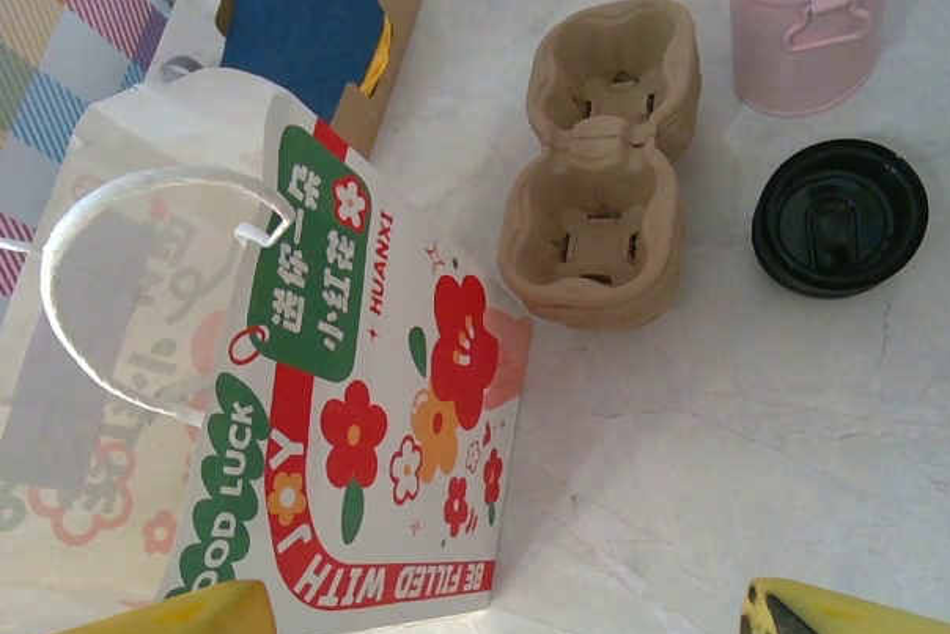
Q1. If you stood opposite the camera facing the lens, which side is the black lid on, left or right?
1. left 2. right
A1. 1

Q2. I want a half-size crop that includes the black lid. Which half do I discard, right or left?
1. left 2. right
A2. 1

